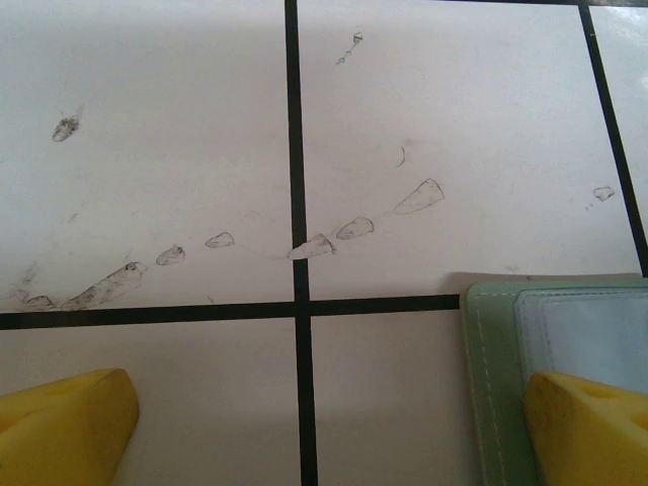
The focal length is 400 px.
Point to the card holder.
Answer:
[495,385]

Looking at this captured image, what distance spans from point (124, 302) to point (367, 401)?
0.065 metres

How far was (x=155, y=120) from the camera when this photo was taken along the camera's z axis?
111mm

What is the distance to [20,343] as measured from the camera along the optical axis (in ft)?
0.310

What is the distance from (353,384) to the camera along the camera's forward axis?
0.326 ft

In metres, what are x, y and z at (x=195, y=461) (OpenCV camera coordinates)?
(-0.029, 0.050, 0.092)

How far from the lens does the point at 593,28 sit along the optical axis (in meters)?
0.133

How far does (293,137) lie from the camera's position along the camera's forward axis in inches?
4.48

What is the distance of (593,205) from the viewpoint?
0.117m

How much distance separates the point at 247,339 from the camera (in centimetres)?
10.0

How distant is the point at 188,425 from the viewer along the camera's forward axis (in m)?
0.094

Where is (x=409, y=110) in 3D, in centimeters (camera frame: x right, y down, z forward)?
(2.6, -4.0, 11.9)

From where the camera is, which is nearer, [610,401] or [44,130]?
[610,401]

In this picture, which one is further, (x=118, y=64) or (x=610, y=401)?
(x=118, y=64)

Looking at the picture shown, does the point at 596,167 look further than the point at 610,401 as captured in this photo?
Yes

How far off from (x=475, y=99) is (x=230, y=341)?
0.101 meters

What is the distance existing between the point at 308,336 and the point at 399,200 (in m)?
0.045

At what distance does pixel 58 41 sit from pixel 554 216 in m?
0.152
